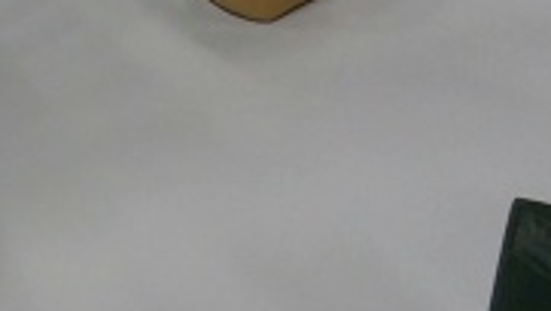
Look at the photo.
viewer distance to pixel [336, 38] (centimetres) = 34.3
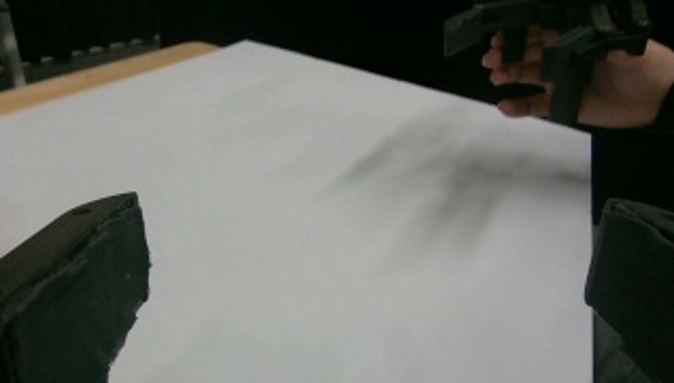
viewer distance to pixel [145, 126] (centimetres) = 43.1
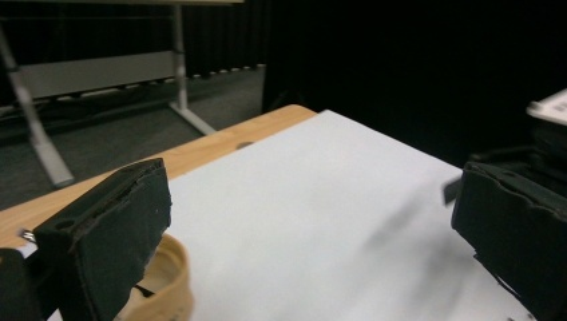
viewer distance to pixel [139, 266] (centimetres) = 7.3
